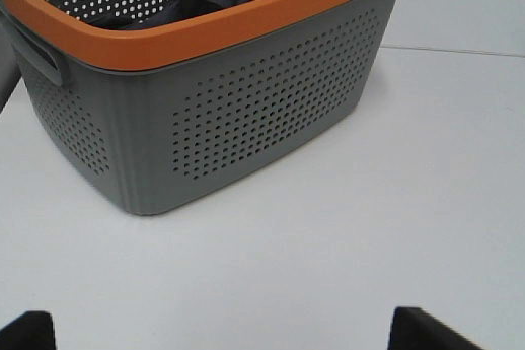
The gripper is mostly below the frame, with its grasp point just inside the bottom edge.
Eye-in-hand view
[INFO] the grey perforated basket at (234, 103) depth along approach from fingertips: 32.2 cm.
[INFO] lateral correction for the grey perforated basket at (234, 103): Right 1.6 cm.
